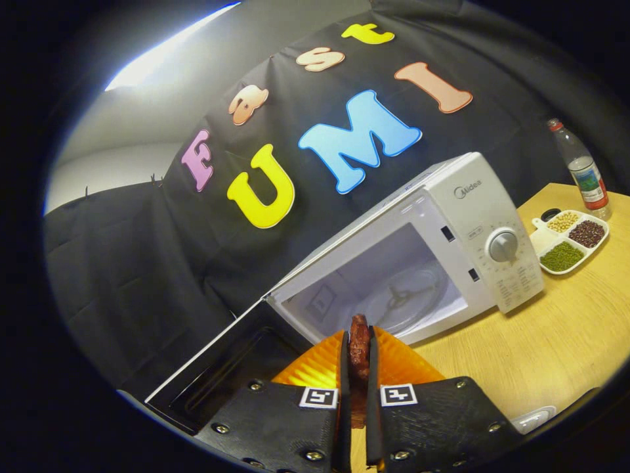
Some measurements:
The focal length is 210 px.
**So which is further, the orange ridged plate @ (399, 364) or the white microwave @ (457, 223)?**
white microwave

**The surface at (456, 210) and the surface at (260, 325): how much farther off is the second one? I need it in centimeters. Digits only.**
12.7

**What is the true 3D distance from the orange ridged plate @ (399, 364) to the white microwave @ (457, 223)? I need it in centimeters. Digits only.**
17.1

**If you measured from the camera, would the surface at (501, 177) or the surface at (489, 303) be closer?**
surface at (489, 303)

